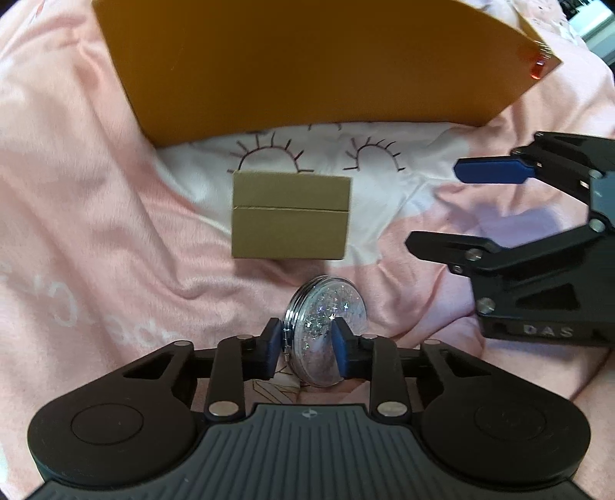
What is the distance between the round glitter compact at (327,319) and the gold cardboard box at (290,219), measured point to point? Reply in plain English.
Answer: Measured in 3D, the distance from the round glitter compact at (327,319) to the gold cardboard box at (290,219) is 6.1 centimetres.
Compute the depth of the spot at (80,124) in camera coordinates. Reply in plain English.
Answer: The estimated depth of the spot at (80,124) from the camera is 11.1 centimetres.
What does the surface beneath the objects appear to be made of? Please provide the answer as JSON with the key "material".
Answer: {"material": "fabric"}
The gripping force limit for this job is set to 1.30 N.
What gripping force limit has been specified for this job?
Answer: 1.30 N
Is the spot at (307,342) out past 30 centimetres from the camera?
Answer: No.
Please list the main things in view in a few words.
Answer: Two brownish-gold boxes, round glittery object, patterned pink cloth, black gripper, black mechanical arm
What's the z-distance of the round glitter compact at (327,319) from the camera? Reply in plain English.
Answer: The range from the camera to the round glitter compact at (327,319) is 14.3 centimetres.
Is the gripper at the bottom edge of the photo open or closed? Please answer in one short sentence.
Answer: The gripper is partly open, with its fingers on either side of a round, glittery object.
